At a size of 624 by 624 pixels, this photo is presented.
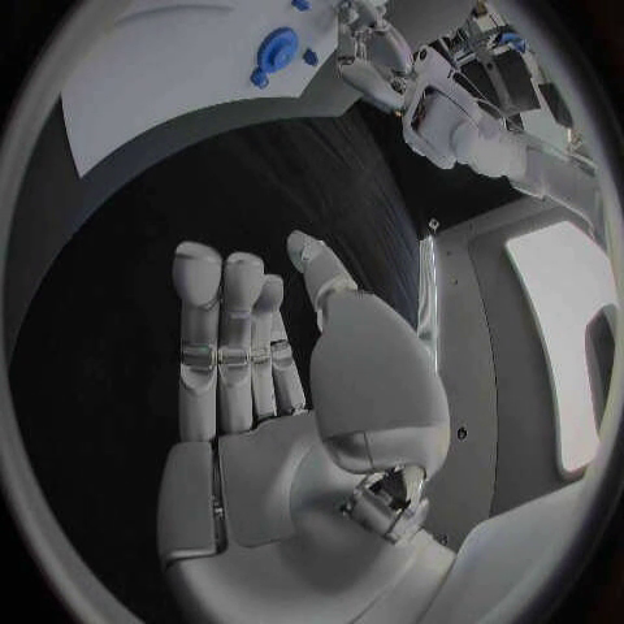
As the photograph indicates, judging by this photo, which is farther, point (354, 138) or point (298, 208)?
point (354, 138)

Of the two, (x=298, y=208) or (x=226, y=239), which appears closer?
(x=226, y=239)

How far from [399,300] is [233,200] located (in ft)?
4.710

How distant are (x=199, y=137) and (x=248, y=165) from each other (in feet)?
1.279

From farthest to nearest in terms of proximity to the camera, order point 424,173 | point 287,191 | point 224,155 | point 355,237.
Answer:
1. point 424,173
2. point 355,237
3. point 287,191
4. point 224,155

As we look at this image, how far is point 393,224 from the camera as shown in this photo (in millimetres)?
1460

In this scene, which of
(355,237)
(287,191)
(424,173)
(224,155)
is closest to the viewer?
(224,155)

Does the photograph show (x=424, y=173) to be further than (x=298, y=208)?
Yes

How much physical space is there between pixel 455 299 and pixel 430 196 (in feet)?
3.753

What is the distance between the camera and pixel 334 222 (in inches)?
33.69

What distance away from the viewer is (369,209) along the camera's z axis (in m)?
1.146

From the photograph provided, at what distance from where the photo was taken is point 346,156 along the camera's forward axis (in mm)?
983

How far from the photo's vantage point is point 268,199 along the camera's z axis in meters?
0.593

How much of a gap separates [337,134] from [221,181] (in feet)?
2.962

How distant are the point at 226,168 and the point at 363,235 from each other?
853mm

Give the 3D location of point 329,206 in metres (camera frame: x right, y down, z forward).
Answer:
(0.115, -0.433, 0.837)

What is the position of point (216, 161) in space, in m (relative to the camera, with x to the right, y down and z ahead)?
(-0.294, -0.388, 0.445)

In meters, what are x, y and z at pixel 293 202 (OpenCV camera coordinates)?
(-0.058, -0.363, 0.674)

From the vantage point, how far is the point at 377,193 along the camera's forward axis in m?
1.269

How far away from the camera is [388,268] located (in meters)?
1.291

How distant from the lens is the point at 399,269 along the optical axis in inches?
58.66

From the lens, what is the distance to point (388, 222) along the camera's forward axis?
53.84 inches

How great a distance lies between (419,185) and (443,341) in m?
1.551
